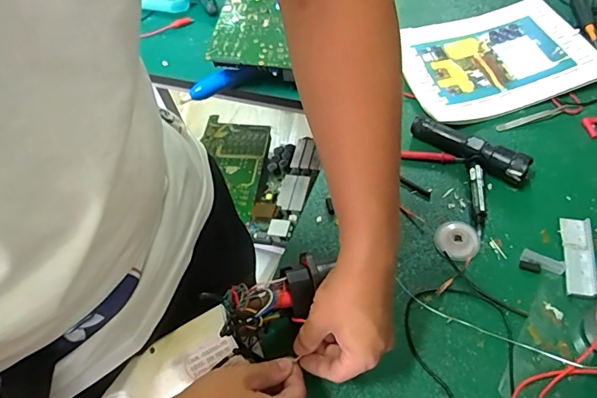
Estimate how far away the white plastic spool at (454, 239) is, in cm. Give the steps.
Edge pixels: (433, 241), (480, 241)
Physical size ≈ 5.6 cm
Size in pixels = 480 − 433 = 47 px
Focal length ≈ 450 px
Distance from the camera = focal length × physical size ÷ size in pixels = 450 × 5.6 ÷ 47 = 53.6 cm
